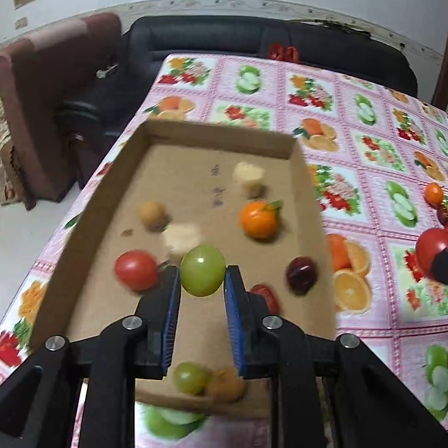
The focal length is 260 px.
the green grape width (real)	21mm.
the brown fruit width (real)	26mm.
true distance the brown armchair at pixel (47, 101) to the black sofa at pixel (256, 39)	1158mm.
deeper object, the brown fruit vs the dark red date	The brown fruit.
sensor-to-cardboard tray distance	328mm.
